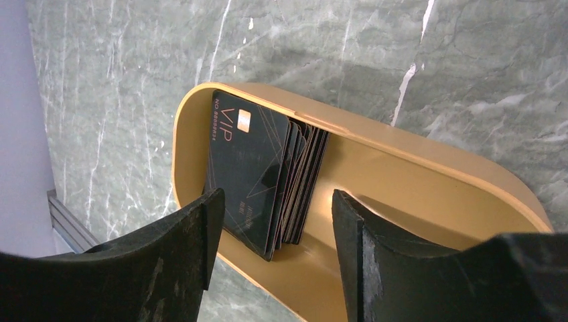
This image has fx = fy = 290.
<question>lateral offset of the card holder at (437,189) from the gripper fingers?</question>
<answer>7 cm to the right</answer>
